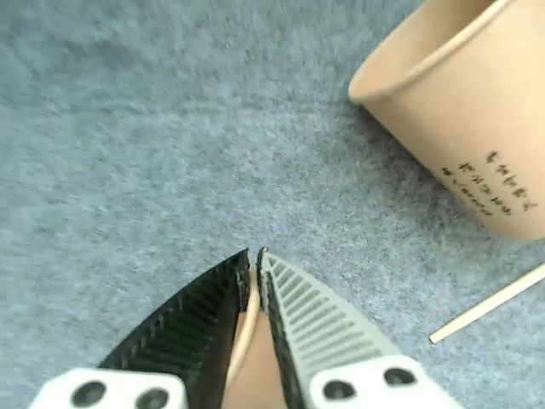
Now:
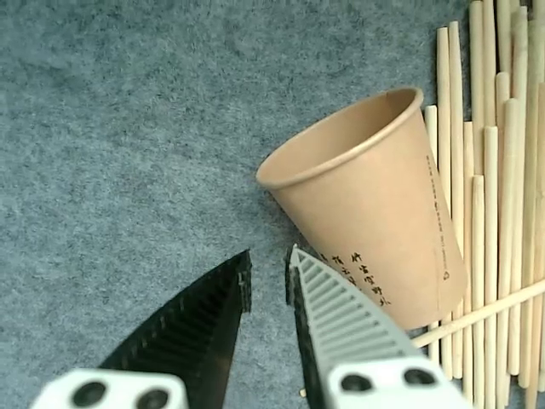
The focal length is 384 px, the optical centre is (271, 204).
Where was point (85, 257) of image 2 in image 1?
[178, 241]
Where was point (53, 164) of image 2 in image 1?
[125, 152]
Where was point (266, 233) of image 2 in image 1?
[359, 172]
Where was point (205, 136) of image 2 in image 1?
[273, 79]
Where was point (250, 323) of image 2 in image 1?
[359, 275]
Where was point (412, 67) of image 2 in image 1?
out of view
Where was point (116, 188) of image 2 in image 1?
[193, 161]
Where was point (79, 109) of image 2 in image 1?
[136, 84]
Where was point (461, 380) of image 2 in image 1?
out of view
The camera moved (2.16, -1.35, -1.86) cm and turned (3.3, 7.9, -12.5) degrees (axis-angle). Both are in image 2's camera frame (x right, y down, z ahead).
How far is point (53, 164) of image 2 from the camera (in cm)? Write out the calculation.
Match in image 1: (125, 152)
Lens distortion: small
With the camera's turn undone = (125, 152) rotated by (-3.3, -7.9, 12.5) degrees = (76, 134)
Disparity in y = 134 - 164 = -30 px
Pixels from centre = 134 - 204 = -70 px
Depth = (focal length * move down - pixels from centre * move ahead) / disparity = (384 * (-1.35) - (-70) * (-1.86)) / (-30) = (-518.4 - 130.2) / (-30) = -648.6 / (-30) = 21.6 cm
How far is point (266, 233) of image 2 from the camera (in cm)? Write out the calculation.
Match in image 1: (359, 172)
Lens distortion: small
With the camera's turn undone = (359, 172) rotated by (-3.3, -7.9, 12.5) degrees = (307, 208)
Disparity in x = 307 - 266 = 41 px
Pixels from centre = 307 - 271 = 36 px
Depth = (focal length * move right - pixels from centre * move ahead) / disparity = (384 * 2.16 - 36 * (-1.86)) / 41 = (829.44 - (-66.96)) / 41 = 896.4 / 41 = 21.9 cm
